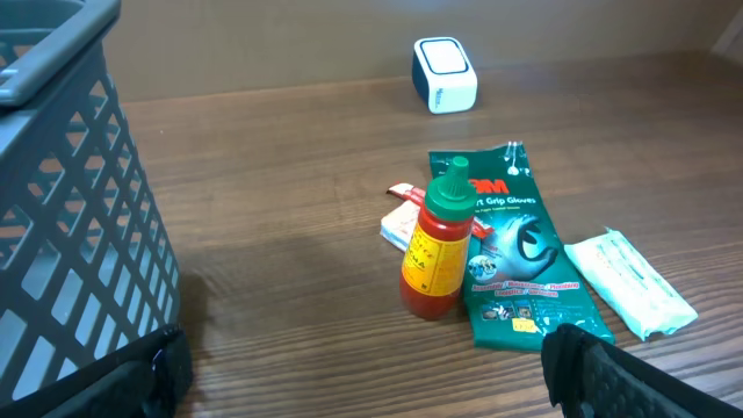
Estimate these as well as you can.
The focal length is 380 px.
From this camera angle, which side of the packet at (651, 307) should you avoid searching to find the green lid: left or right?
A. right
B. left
A. right
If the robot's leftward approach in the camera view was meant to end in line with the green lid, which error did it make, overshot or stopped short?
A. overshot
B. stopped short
A. overshot
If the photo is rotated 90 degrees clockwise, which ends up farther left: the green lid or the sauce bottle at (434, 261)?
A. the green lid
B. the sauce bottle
B. the sauce bottle
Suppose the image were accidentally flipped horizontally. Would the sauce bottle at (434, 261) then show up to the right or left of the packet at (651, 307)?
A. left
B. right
B. right
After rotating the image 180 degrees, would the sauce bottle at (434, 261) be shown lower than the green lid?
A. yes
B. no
B. no
